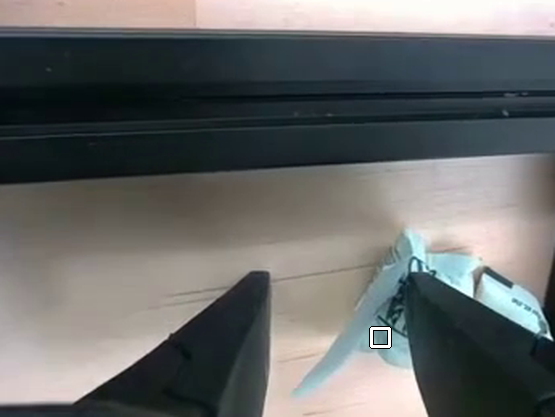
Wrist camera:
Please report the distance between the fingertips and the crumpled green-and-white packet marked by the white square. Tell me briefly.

Something like 0.7 inches.

